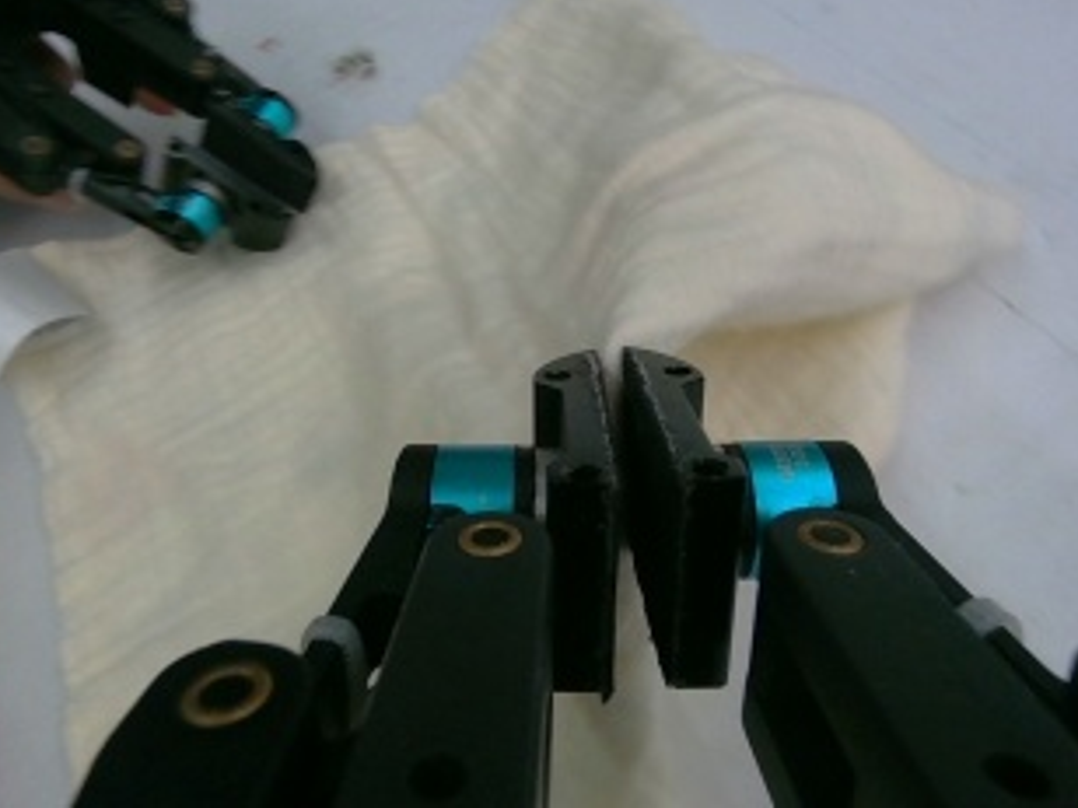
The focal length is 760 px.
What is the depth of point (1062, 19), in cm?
21.5
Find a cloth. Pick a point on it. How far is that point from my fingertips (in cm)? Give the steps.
Where the fingertips would meet: pixel (590, 446), depth: about 11.2 cm
Cloth: pixel (607, 145), depth: about 21.8 cm
Ahead = object depth - fingertip depth = 21.8 - 11.2 = 10.6 cm
Right of the fingertips: about 1.3 cm
Down from the fingertips: about -7.9 cm
Total distance = sqrt(ahead^2 + right^2 + down^2) = sqrt(10.6^2 + 1.3^2 + (-7.9)^2) = 13.3 cm
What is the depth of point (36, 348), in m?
0.249
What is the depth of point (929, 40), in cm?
22.5
